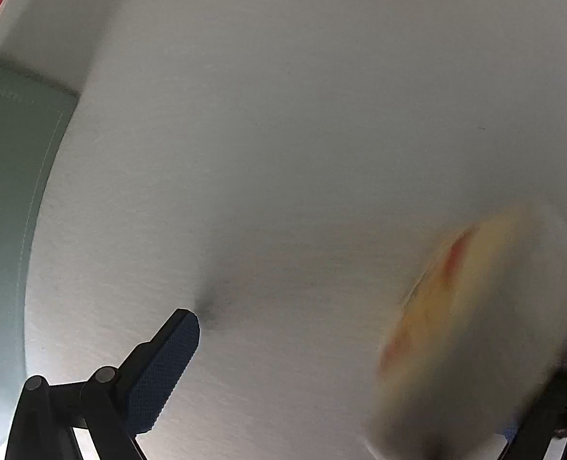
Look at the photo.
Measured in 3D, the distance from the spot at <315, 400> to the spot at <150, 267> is 9.7 centimetres.
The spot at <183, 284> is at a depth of 12.4 centimetres.
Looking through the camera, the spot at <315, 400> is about 12.1 centimetres away.
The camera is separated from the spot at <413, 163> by 10.8 centimetres.
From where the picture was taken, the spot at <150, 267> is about 12.6 centimetres away.
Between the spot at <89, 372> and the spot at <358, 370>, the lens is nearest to the spot at <358, 370>.
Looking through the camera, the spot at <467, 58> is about 9.9 centimetres away.
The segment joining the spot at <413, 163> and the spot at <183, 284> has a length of 10.9 centimetres.
